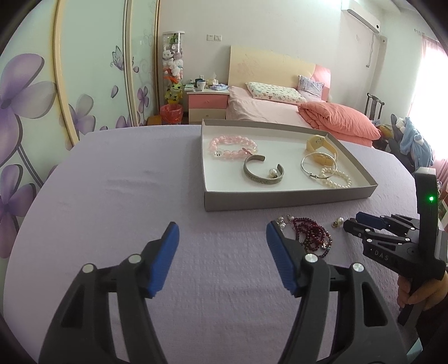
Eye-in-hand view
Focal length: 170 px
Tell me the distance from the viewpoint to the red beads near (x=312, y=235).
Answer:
189 millimeters.
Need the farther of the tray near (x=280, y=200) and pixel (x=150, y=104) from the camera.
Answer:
Pixel (x=150, y=104).
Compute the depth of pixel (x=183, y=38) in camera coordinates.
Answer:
1449 millimeters.
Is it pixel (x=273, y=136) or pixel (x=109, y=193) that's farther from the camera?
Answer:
Pixel (x=273, y=136).
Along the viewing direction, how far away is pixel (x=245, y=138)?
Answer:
333 millimeters.
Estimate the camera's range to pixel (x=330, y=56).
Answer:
1601 millimeters.
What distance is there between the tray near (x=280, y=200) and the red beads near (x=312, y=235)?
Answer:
63 millimeters.
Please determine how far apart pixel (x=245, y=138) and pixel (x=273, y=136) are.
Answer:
79 millimeters.
